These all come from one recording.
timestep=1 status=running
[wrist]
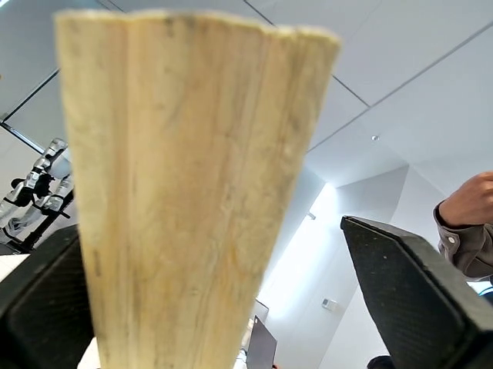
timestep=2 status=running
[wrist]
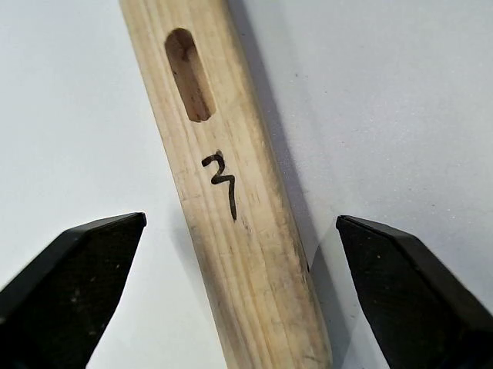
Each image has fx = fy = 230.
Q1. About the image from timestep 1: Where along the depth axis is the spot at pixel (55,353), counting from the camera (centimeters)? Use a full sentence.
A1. The picture puts the spot at pixel (55,353) at a depth of 5.5 cm.

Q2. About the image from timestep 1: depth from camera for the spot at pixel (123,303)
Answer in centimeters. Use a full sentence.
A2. The spot at pixel (123,303) appears at a camera distance of 6.6 cm.

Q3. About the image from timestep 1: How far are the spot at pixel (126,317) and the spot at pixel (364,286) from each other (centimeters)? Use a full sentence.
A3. The distance separating the spot at pixel (126,317) and the spot at pixel (364,286) is roughly 7.5 cm.

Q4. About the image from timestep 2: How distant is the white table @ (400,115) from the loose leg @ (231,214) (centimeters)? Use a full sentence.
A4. The segment joining the loose leg @ (231,214) and the white table @ (400,115) has a length of 8.1 cm.

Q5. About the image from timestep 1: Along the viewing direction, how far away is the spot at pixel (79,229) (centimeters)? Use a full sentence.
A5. The estimated depth of the spot at pixel (79,229) from the camera is 6.9 cm.

